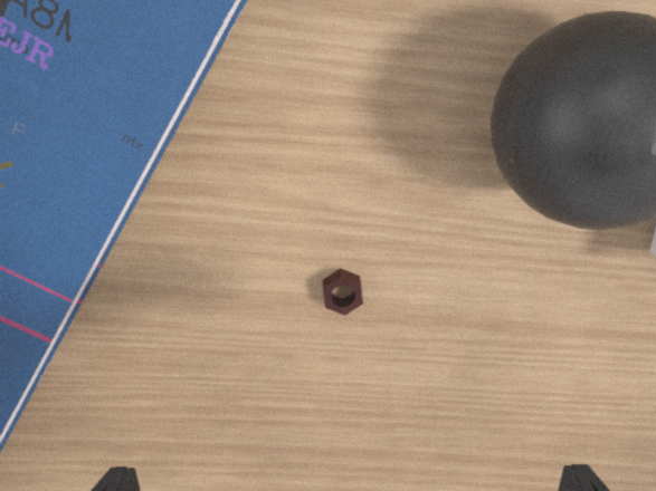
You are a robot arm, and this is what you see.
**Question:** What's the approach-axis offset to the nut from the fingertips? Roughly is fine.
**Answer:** About 9 cm along the axis.

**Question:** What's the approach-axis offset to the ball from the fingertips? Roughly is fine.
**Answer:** About 5 cm along the axis.

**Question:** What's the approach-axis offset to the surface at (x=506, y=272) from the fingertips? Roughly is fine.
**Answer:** About 10 cm along the axis.

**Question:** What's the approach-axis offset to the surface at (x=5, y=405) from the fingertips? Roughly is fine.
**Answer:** About 6 cm along the axis.

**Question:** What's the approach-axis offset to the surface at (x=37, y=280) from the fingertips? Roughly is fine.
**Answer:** About 7 cm along the axis.

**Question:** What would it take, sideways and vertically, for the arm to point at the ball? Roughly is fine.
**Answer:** Translate 6 cm right and 6 cm up.

